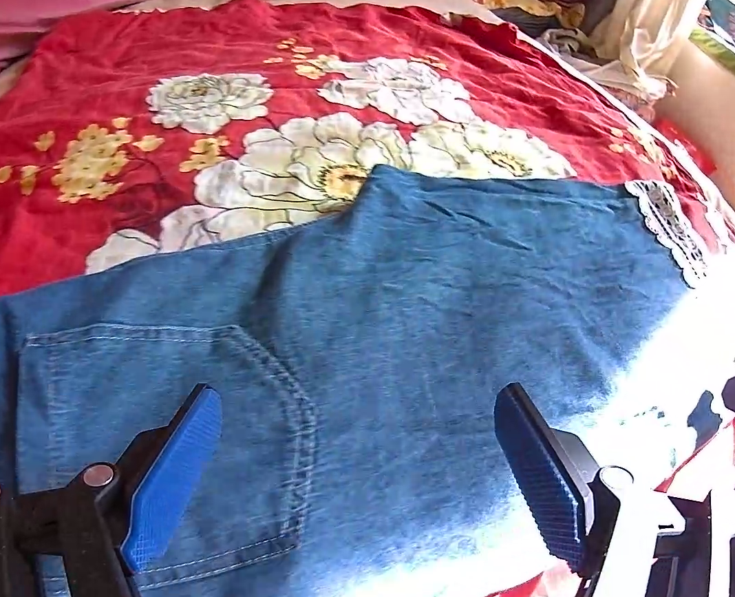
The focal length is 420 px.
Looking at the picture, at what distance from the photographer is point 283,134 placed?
0.991 ft

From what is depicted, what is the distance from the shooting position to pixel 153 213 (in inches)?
9.27

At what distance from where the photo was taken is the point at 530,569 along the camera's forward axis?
150 mm

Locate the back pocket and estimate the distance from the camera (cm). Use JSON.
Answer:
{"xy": [247, 430], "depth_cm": 15.9}

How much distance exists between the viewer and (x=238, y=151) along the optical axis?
28.0 cm

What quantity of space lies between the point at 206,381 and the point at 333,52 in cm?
42.0

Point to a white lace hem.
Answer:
(668, 229)

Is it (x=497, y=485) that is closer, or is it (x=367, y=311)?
(x=497, y=485)

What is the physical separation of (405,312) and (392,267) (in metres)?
0.025

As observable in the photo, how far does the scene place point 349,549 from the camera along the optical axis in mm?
144

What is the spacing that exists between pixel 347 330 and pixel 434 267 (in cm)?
6.2

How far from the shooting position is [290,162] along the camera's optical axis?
0.284 metres

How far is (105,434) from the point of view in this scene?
12.8 centimetres

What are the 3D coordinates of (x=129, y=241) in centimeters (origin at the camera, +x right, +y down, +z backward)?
(-14.0, -3.3, -22.0)

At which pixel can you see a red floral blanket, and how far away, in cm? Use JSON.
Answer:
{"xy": [217, 72], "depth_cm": 35.7}

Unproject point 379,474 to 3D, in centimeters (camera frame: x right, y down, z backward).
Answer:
(0.5, 7.3, -16.4)

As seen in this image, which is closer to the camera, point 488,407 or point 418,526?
point 418,526

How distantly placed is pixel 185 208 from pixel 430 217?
14.9 centimetres

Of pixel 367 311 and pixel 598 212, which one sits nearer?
pixel 367 311

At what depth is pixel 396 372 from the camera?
0.620 feet

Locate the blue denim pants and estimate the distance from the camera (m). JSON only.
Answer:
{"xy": [356, 313], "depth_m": 0.195}
